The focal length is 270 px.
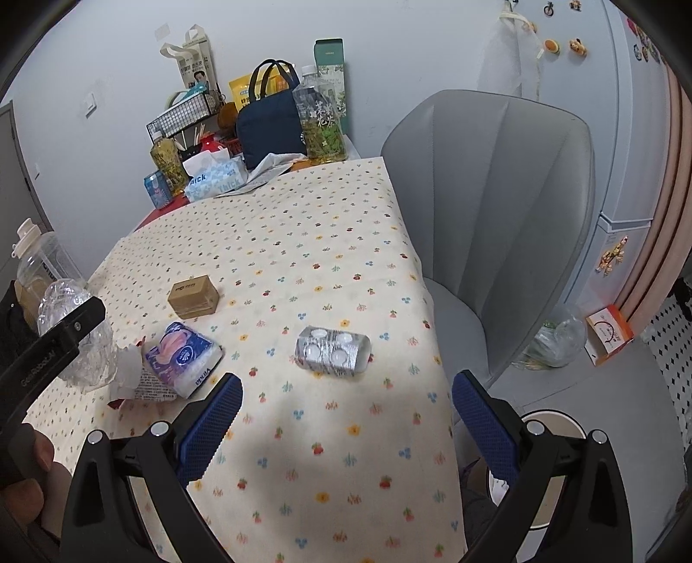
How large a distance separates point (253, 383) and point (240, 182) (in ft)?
1.561

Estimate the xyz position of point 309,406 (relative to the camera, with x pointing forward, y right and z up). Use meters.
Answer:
(0.166, -0.024, -0.073)

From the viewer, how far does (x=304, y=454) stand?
0.142 m

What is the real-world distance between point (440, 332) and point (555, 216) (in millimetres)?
330

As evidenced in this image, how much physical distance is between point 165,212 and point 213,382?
630mm

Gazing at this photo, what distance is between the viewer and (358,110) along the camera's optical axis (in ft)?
2.518

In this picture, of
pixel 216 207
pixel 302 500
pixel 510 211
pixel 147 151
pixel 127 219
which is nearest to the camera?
pixel 302 500

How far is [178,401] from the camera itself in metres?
0.179

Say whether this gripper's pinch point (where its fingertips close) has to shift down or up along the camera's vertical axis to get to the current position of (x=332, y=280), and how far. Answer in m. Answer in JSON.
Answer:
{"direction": "up", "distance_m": 0.051}

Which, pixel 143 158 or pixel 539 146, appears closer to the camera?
pixel 539 146

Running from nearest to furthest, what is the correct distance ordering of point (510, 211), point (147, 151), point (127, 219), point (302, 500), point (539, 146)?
point (302, 500) < point (539, 146) < point (510, 211) < point (147, 151) < point (127, 219)

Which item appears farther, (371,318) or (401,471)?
(371,318)

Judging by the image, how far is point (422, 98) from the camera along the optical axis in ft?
2.399

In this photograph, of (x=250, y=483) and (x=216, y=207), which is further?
(x=216, y=207)

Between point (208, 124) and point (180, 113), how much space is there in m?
0.114

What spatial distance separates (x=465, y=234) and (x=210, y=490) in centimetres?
58.3

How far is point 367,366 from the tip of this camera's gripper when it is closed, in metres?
0.055

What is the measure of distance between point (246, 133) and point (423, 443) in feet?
2.241

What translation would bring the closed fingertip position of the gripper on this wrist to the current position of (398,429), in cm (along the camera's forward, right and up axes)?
(1.6, 3.1, -4.4)

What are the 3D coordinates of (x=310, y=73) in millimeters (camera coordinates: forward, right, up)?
(391, -71, 449)

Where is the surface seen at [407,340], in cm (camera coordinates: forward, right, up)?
(19.0, 4.6, -3.2)

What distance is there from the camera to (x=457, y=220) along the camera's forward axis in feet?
1.691

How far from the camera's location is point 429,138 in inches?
18.84

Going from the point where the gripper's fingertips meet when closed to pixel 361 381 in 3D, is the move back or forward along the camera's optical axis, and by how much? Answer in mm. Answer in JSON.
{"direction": "forward", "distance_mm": 44}

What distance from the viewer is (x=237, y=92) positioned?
0.563 metres

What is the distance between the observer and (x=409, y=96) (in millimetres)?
729

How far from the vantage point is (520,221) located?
1.217 ft
